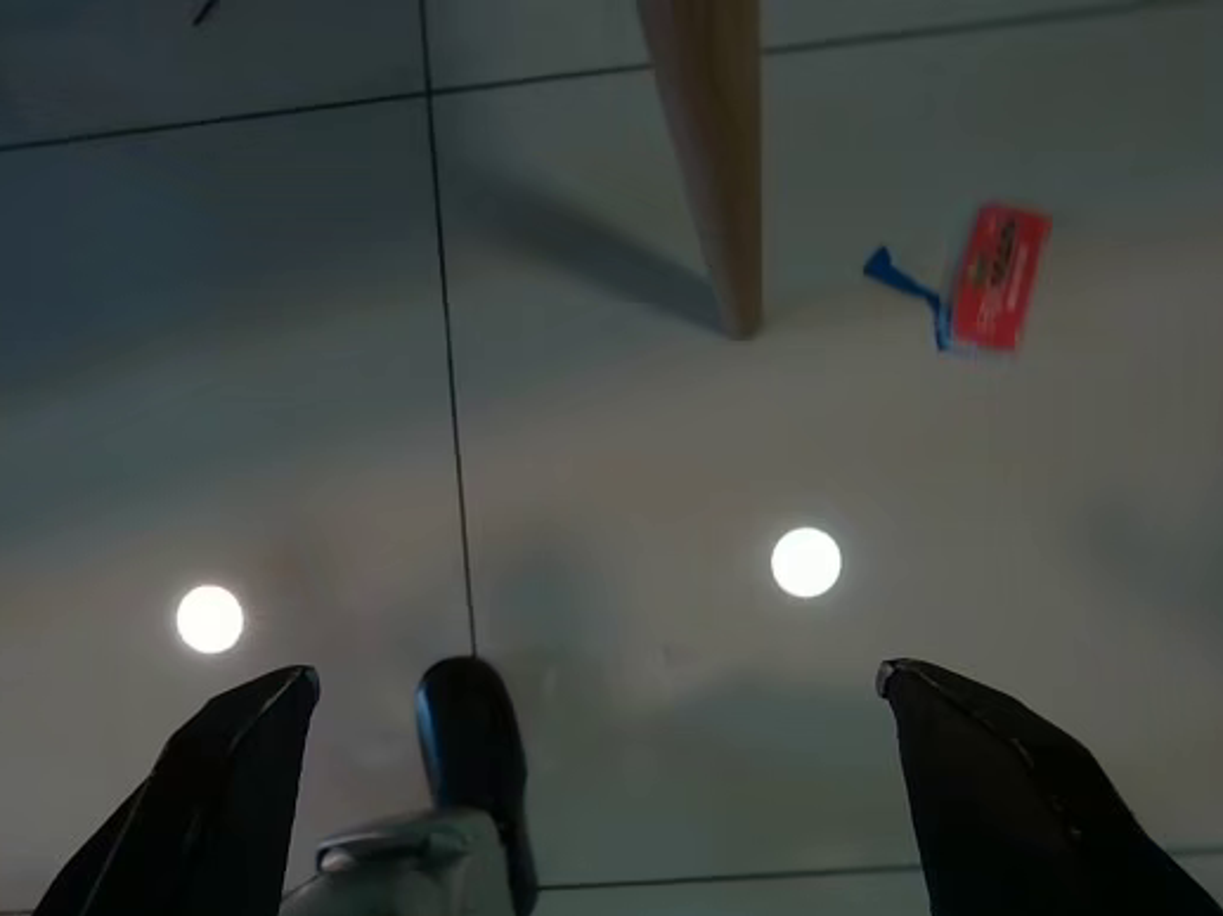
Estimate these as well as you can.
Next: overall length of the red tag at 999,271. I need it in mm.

99 mm

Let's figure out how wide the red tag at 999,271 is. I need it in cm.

4.9 cm

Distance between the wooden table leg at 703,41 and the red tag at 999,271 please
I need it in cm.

39.7 cm

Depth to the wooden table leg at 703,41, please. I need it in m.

0.350 m

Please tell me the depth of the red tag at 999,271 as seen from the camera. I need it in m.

0.649 m

